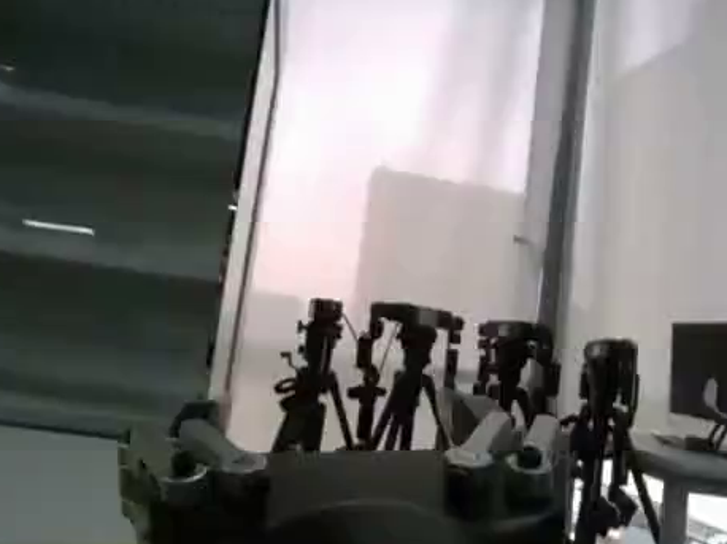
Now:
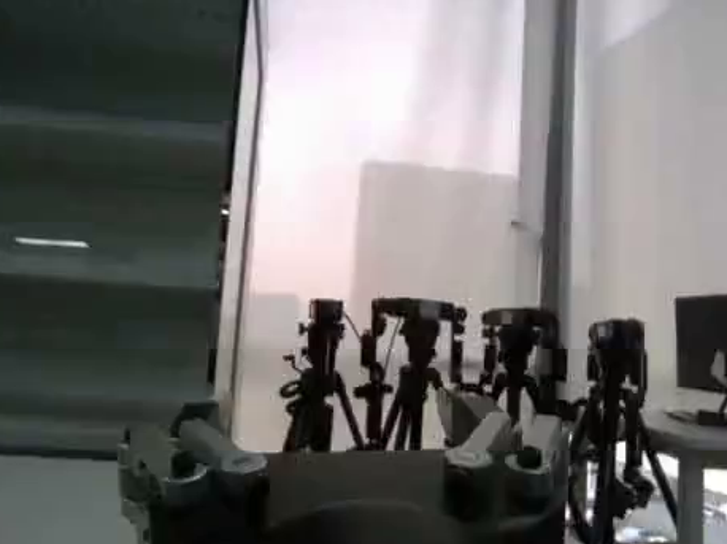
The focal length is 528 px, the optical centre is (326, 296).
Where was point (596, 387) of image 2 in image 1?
[586, 405]
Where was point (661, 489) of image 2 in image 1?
[644, 509]
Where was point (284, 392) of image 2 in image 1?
[279, 388]
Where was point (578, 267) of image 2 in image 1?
[578, 286]
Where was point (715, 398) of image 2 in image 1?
[704, 425]
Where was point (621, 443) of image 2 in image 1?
[608, 461]
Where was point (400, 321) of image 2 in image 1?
[398, 326]
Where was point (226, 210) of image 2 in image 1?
[234, 206]
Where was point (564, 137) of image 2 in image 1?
[573, 156]
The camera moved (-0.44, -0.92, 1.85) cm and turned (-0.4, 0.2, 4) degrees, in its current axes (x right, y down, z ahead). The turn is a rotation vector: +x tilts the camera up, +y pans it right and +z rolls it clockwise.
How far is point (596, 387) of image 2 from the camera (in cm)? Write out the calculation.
In image 1: (586, 405)
Lens distortion: small
Corrected for the turn = (586, 405) rotated by (0.4, -0.2, -4) degrees = (590, 383)
Disparity in x = 590 − 596 = -6 px, too small to triangulate
Estimated depth ≈ 140.2 cm
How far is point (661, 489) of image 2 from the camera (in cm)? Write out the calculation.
In image 1: (644, 509)
Lens distortion: small
Corrected for the turn = (644, 509) rotated by (0.4, -0.2, -4) degrees = (655, 482)
Disparity in y = 482 − 489 = -7 px, too small to triangulate
Estimated depth ≈ 134.2 cm
